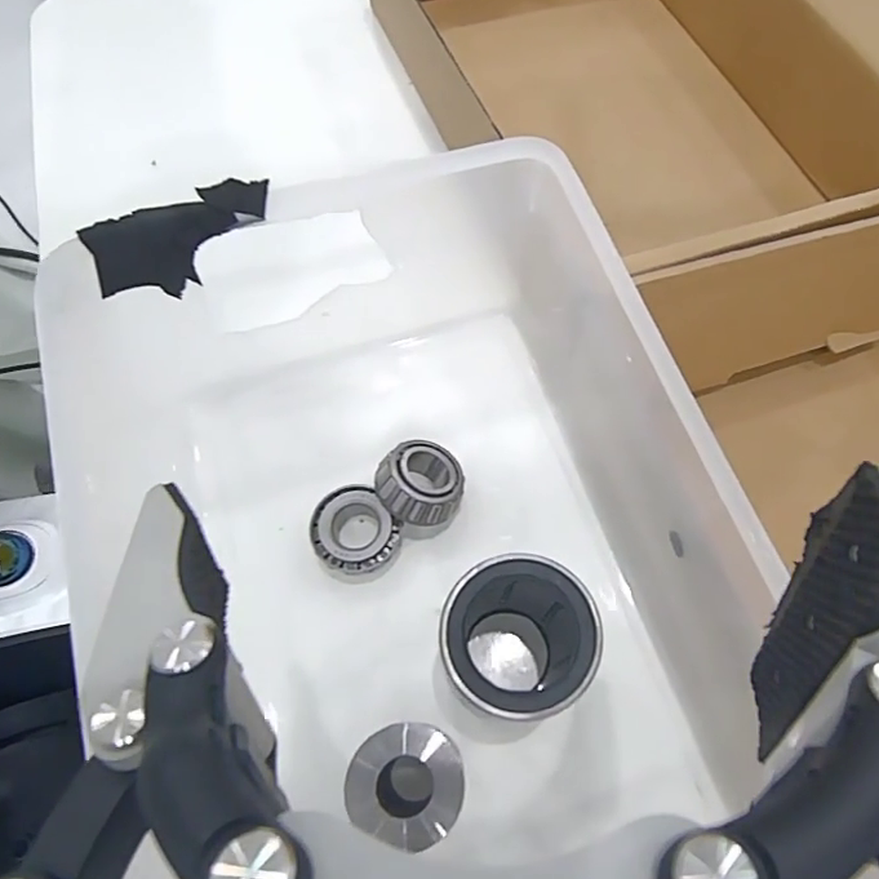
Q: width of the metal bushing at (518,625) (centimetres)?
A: 5.1 cm.
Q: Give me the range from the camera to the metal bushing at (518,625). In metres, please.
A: 0.228 m.
